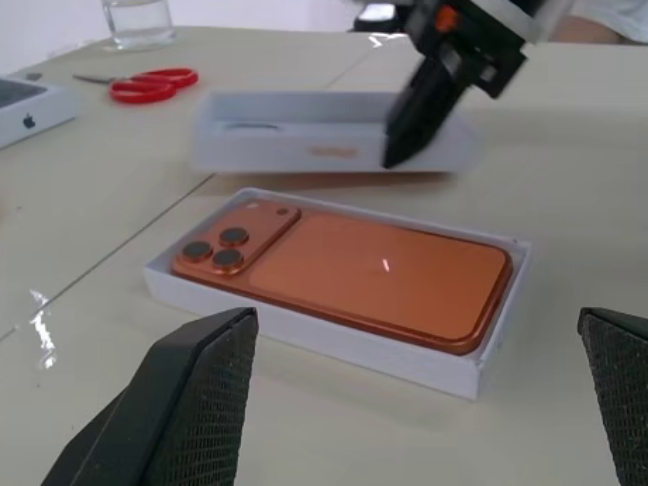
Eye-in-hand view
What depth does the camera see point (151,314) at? Point (151,314) sits about 11.2 inches away.
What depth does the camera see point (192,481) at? Point (192,481) sits about 2.7 inches away.
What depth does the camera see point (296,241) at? Point (296,241) sits about 11.8 inches away.
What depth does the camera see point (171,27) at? Point (171,27) sits about 30.5 inches away.
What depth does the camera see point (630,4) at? Point (630,4) sits about 33.1 inches away.
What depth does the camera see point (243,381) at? Point (243,381) sits about 3.7 inches away.
